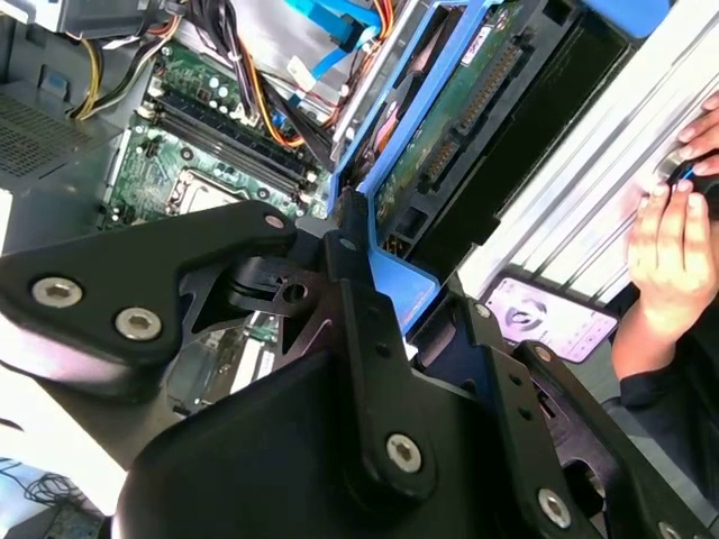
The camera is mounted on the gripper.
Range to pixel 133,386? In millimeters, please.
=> roughly 67 millimeters
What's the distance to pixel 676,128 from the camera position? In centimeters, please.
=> roughly 40.4 centimeters
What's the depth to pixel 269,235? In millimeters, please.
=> roughly 106 millimeters
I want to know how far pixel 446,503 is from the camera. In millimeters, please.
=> roughly 69 millimeters
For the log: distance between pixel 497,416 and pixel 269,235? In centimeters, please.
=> roughly 6.4 centimeters
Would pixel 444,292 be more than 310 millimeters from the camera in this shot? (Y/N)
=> N
